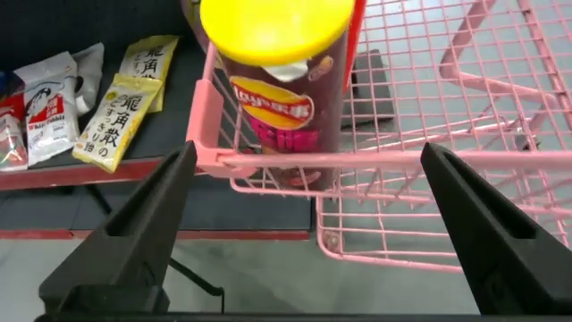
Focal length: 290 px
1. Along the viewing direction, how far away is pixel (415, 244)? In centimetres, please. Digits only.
80.7
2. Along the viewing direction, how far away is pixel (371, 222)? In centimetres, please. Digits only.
84.1
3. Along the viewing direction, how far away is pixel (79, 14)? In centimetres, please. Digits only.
59.8
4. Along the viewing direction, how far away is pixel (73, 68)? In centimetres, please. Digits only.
61.4
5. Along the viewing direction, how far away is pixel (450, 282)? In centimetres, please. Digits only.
77.1
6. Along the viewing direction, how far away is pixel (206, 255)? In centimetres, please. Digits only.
97.4
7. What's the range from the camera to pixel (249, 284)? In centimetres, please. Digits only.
90.5
